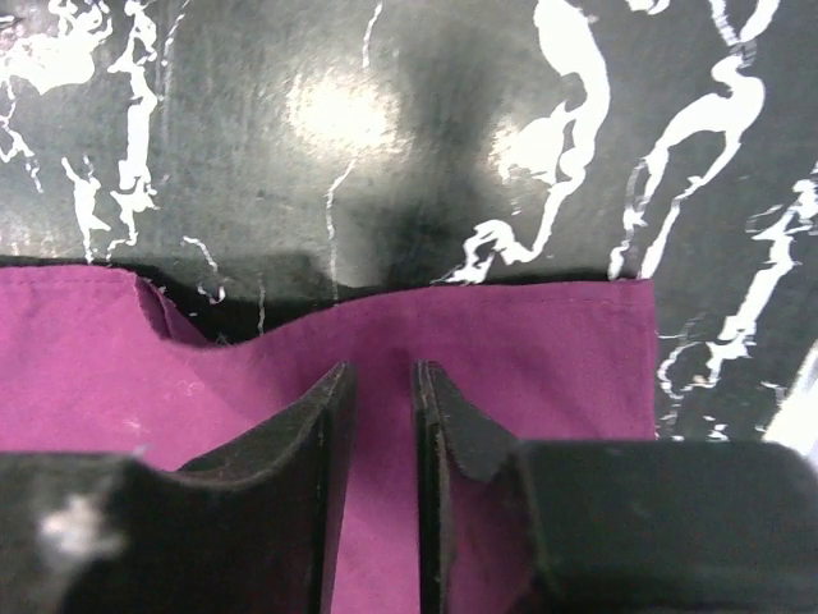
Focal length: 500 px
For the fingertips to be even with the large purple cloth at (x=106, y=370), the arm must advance 1.2 cm.
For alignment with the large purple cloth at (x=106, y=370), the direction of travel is left.
